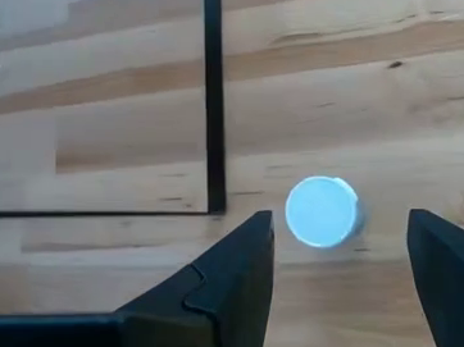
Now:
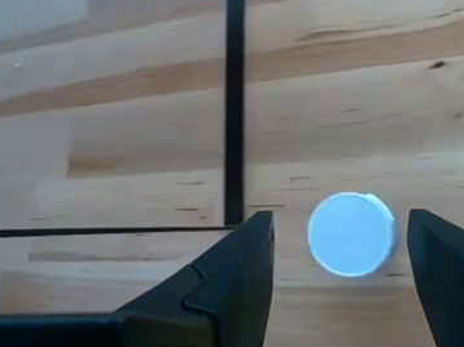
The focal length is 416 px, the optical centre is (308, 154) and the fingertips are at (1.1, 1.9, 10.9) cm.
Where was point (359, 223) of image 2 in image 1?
[327, 203]
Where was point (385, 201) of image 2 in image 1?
[350, 184]
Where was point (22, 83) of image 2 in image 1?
[5, 84]
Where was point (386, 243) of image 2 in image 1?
[351, 220]
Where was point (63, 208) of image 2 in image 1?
[54, 203]
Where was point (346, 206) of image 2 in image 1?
[316, 189]
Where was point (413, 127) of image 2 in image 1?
[375, 120]
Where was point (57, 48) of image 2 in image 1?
[39, 49]
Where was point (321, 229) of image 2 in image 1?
[295, 210]
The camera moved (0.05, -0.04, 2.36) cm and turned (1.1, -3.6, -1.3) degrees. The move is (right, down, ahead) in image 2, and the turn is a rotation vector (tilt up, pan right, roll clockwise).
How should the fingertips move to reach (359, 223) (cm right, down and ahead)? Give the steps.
Match in image 1: (327, 203)
Lens distortion: small, but the point shifts too little to triangulate reliably
Depth: about 12.8 cm
Right of the camera = (x - centre x) * depth / focal length = (359 - 308) * 12.8 / 416 = 1.6 cm
Down from the camera = (y - centre y) * depth / focal length = (223 - 154) * 12.8 / 416 = 2.1 cm
Offset = (right, down, depth) - fingertips = (1.6, 2.1, 12.8) - (1.1, 1.9, 10.9) = (0.5, 0.2, 1.9) cm
Is that point where the fingertips would close? no
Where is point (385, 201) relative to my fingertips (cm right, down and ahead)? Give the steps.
Match in image 1: (350, 184)
Lens distortion: small
Without the rotation = (350, 184) rotated by (-1.1, 3.6, 1.3) degrees = (376, 194)
Shift in x = 376 - 385 = -9 px, too small to triangulate
Depth: about 19.0 cm
Right of the camera = (x - centre x) * depth / focal length = (385 - 308) * 19.0 / 416 = 3.5 cm
Down from the camera = (y - centre y) * depth / focal length = (201 - 154) * 19.0 / 416 = 2.1 cm
Offset = (right, down, depth) - fingertips = (3.5, 2.1, 19.0) - (1.1, 1.9, 10.9) = (2.4, 0.2, 8.1) cm
Is that point where the fingertips would close? no
